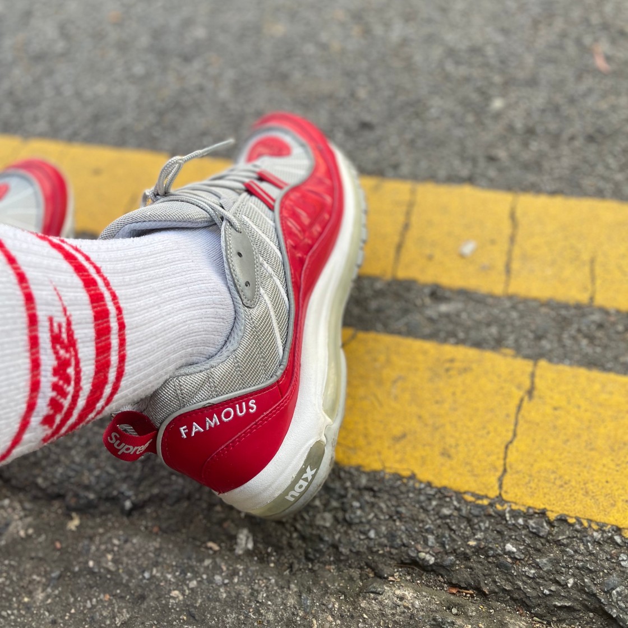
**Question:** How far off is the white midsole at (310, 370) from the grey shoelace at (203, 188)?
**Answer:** Roughly 5.4 inches

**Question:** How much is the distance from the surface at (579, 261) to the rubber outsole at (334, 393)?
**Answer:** Roughly 9.3 inches

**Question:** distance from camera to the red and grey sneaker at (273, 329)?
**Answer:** Roughly 23.2 inches

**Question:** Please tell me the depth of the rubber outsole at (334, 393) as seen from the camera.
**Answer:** Roughly 24.7 inches

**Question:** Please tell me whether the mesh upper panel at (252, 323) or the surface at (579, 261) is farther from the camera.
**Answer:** The surface at (579, 261)

